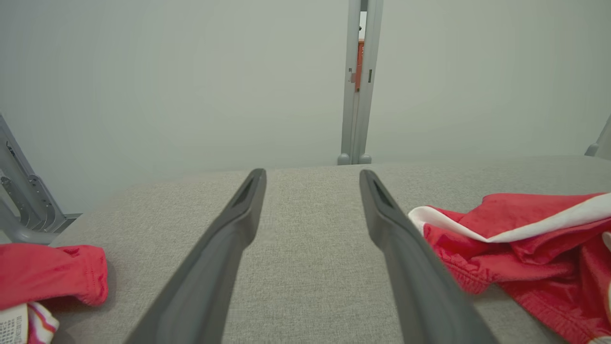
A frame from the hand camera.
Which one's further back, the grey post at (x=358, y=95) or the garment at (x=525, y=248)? The grey post.
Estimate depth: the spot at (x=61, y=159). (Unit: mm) 678 mm.
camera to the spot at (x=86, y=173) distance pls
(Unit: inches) 27.9 in.
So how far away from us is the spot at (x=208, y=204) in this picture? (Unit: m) 0.337 m.
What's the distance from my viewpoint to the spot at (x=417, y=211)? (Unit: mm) 250 mm.
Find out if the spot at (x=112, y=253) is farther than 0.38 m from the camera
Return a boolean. False
